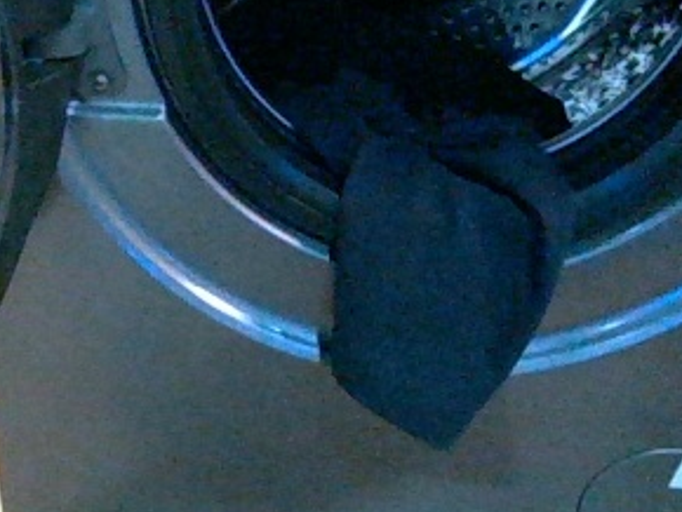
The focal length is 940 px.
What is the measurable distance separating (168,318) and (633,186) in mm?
313

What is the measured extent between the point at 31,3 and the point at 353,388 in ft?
1.05

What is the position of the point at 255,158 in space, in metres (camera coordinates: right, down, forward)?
(-0.057, -0.063, 0.611)

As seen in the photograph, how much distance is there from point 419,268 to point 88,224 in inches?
8.18

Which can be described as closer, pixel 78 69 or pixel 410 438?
pixel 78 69

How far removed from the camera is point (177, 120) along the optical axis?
0.56 meters

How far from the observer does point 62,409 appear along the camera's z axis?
0.65 m

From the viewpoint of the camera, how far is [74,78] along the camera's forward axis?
0.52 metres

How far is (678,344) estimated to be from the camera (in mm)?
638

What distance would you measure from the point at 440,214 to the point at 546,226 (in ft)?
0.21

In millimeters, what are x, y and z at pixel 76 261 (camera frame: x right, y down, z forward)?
(-168, 4, 584)

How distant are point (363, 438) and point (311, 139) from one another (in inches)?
8.55

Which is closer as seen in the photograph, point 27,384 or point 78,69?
point 78,69

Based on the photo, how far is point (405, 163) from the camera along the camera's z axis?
0.62 m

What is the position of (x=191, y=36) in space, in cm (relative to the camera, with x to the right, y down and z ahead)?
(-8.8, -12.8, 54.9)

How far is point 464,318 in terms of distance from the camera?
59.2cm

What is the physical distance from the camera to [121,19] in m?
0.51

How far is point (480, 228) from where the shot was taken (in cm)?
59.1

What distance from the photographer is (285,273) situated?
609 mm

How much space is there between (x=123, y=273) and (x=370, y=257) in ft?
0.52
